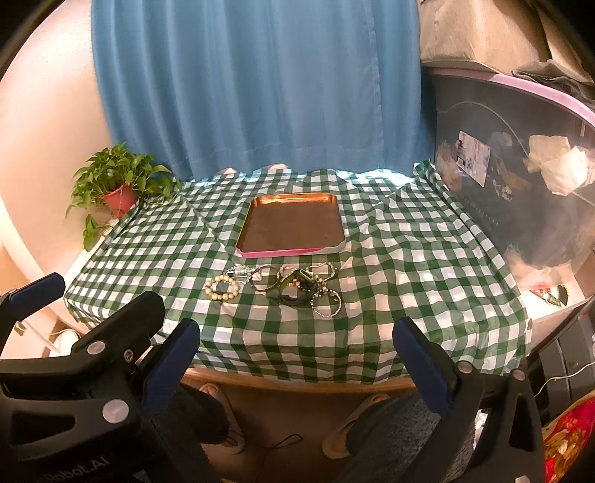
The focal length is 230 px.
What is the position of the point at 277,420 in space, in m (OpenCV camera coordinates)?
(-0.064, 0.577, 0.628)

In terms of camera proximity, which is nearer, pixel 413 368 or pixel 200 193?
pixel 413 368

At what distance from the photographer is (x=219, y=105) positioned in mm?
654

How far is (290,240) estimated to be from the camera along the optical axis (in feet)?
1.755

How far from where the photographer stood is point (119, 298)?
1.422 feet

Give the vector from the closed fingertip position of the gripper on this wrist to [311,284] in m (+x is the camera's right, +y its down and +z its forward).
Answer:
(0.026, 0.021, 0.285)

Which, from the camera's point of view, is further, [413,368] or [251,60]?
[251,60]

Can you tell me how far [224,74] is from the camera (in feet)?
1.816

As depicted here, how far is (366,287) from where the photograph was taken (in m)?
0.405

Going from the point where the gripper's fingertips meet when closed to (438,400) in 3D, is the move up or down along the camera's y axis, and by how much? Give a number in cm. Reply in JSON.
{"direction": "down", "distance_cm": 2.0}

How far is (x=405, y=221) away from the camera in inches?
21.82

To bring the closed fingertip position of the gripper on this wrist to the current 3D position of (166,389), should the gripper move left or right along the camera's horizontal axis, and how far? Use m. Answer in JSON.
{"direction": "left", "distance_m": 0.051}

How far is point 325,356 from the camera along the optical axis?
13.68 inches

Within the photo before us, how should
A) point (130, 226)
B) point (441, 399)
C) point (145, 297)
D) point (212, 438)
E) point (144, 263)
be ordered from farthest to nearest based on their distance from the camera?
point (130, 226) > point (144, 263) > point (212, 438) > point (145, 297) > point (441, 399)

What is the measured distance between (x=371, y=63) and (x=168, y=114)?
721 millimetres

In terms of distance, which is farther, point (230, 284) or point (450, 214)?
point (450, 214)

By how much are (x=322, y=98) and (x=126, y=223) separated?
0.801 metres

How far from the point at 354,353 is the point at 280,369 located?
16.3cm

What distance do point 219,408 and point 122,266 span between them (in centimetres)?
50.6

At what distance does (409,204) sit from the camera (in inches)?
24.18

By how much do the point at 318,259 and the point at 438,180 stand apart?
1.705 ft

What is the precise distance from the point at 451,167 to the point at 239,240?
0.663m

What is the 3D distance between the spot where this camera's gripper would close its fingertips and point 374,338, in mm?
259

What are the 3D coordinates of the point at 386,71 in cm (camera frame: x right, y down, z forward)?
(27.7, -55.6, 49.7)

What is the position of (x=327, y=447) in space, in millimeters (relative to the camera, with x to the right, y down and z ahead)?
(98, 612, 518)

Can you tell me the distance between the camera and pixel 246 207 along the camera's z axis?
0.651 m

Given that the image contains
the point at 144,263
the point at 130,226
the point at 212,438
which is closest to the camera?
the point at 212,438
